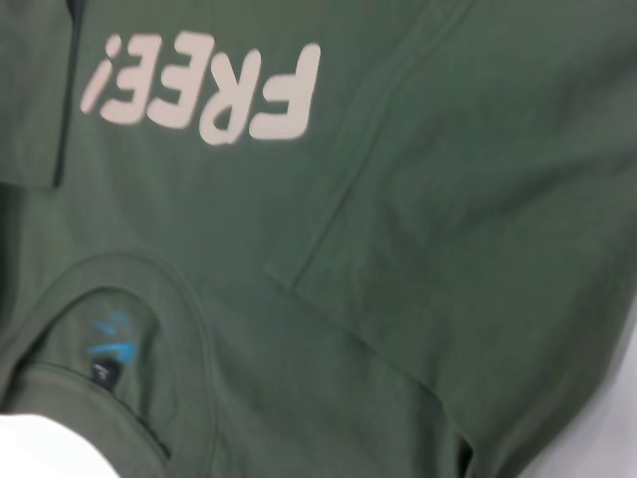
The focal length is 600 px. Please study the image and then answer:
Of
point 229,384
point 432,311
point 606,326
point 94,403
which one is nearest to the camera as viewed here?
point 606,326

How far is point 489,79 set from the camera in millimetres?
234

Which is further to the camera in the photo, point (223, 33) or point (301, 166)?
point (223, 33)

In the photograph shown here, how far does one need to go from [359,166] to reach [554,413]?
0.403 ft

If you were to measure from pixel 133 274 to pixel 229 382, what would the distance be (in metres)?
0.089

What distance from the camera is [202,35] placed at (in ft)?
1.093

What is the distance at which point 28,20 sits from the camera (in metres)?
0.426

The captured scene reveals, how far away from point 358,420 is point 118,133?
8.74 inches

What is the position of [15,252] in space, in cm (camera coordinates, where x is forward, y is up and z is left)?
(38.4, -0.7, 19.5)

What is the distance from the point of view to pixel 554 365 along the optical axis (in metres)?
0.201

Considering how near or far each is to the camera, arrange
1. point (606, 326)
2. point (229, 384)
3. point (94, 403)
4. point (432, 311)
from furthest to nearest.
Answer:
point (94, 403)
point (229, 384)
point (432, 311)
point (606, 326)

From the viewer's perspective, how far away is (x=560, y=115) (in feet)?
0.710

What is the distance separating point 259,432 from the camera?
259 millimetres

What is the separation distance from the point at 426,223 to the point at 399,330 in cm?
4.3

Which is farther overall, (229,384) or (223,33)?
(223,33)

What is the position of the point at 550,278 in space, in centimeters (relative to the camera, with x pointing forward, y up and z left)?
(20.7, -1.3, -7.7)

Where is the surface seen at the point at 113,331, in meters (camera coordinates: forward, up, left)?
(0.321, -0.048, 0.111)

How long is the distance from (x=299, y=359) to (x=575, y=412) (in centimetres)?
10.9

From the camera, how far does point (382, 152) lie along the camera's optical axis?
254 mm

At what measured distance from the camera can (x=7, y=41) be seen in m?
0.437

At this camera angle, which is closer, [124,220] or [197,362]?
[197,362]

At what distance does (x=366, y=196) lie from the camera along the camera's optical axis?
25.4 cm

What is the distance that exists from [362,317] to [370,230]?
36mm
